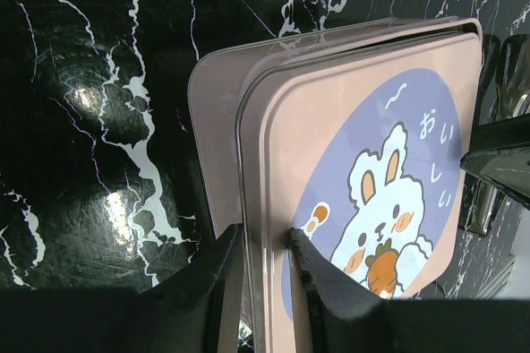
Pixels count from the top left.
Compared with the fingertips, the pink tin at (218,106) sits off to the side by 2 centimeters to the left.
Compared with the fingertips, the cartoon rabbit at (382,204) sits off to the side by 6 centimeters to the right.
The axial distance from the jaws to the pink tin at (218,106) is 3 centimeters.
